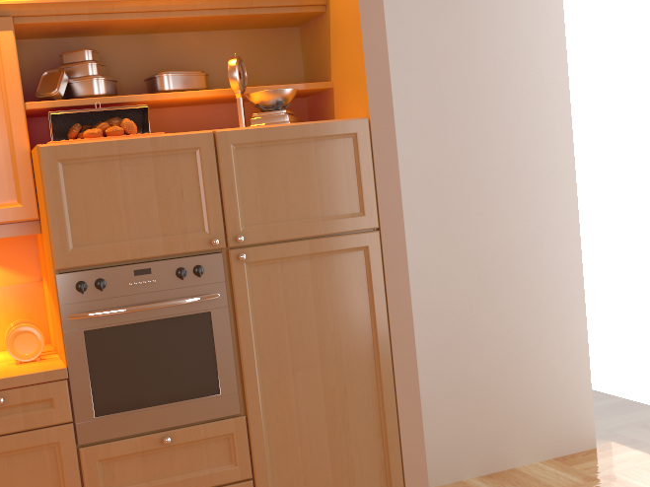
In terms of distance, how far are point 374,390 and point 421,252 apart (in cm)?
93

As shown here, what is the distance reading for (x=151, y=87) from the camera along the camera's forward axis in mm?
3379

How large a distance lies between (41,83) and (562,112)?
2463mm

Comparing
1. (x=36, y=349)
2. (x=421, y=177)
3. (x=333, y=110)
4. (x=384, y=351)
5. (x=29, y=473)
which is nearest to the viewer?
(x=29, y=473)

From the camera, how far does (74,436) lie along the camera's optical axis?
2882 millimetres

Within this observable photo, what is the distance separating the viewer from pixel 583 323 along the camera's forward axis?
441cm

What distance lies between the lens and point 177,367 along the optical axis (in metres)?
3.02

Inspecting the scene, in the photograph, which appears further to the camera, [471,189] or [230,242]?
[471,189]

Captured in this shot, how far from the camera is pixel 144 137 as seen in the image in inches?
116

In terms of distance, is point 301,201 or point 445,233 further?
point 445,233

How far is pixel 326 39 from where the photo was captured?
3538 millimetres

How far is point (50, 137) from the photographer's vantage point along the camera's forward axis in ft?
9.95

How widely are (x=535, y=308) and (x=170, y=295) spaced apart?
6.65 feet

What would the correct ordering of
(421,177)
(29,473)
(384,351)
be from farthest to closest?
(421,177) → (384,351) → (29,473)

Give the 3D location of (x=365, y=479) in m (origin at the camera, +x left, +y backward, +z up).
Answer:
(-0.15, -3.31, -0.90)

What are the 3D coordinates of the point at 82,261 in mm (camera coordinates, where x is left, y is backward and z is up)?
(808, -2876, -60)

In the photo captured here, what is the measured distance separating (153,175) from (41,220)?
0.44 m

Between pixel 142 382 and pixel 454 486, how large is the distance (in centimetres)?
179

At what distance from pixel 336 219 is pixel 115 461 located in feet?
3.82

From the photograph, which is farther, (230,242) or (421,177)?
(421,177)

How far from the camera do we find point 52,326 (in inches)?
126

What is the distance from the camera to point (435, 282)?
4.08m

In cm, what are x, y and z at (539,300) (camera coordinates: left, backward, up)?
(-104, -430, -28)
